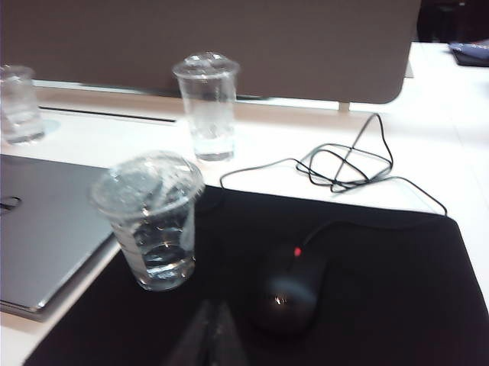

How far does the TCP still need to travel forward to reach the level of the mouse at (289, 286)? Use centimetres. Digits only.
14.6
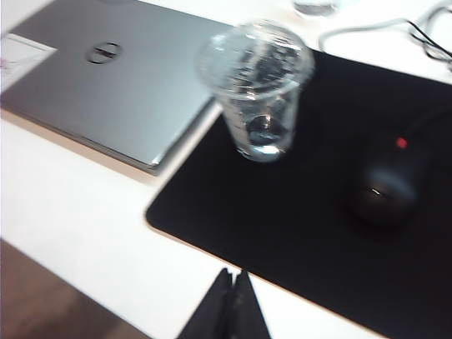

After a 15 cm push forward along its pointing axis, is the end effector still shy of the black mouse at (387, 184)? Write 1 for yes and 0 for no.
1
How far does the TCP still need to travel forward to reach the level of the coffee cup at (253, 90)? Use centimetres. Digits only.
20.6
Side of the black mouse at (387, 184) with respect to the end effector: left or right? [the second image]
right
